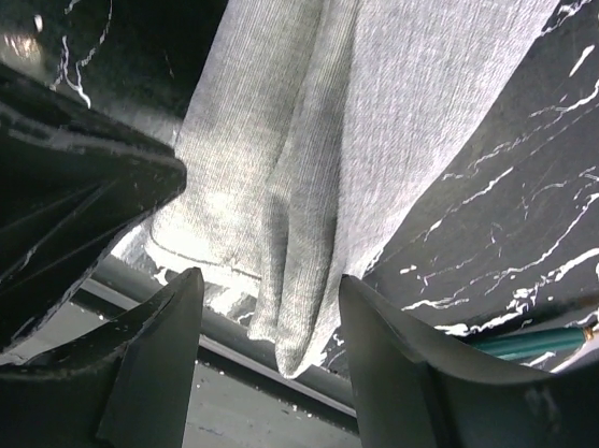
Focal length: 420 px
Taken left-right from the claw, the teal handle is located 150 millimeters right.
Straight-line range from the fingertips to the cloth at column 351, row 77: 73 millimeters.
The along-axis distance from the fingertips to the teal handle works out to 21 millimeters.
